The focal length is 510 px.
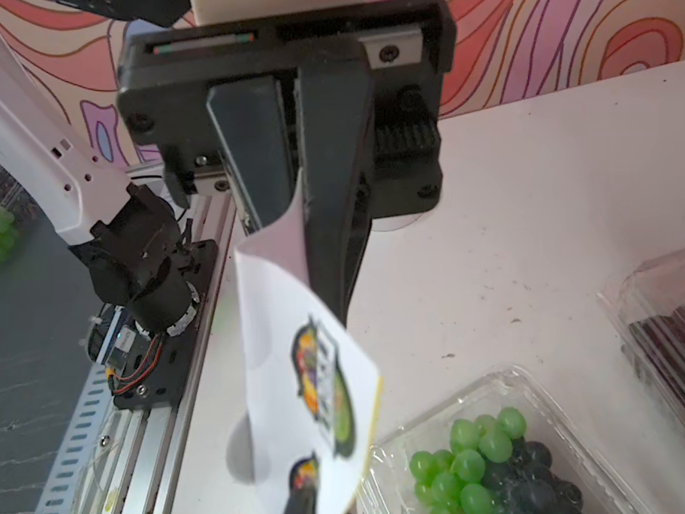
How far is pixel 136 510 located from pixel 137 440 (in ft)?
0.206

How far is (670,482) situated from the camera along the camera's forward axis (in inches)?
13.59

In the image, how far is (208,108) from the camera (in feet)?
0.461

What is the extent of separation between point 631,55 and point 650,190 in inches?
10.75

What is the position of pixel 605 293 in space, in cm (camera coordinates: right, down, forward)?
(22.2, 2.7, 44.4)

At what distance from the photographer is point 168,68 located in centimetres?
14.6

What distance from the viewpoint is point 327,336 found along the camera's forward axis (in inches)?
3.15

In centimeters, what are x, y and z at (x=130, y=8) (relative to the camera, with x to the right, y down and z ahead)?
(-10.1, -11.0, 23.0)

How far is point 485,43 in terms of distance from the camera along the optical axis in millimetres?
672

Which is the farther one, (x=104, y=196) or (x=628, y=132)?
(x=628, y=132)

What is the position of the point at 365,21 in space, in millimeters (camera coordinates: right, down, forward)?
(7, -69, 154)

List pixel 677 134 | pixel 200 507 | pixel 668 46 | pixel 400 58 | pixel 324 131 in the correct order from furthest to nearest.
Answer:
pixel 668 46
pixel 677 134
pixel 200 507
pixel 400 58
pixel 324 131

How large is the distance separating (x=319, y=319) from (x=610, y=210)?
0.496 metres

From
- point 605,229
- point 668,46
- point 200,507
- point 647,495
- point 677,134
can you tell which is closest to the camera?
point 647,495

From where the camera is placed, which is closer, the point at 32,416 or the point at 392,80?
the point at 392,80

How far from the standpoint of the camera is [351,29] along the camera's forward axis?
0.151 m

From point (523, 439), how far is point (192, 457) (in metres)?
0.271

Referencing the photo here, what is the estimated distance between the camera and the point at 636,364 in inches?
15.39

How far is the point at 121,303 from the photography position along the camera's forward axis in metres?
0.473

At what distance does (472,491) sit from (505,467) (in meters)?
0.026

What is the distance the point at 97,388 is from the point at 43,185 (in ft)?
0.700

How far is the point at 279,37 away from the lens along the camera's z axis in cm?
14.8

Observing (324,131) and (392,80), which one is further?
(392,80)
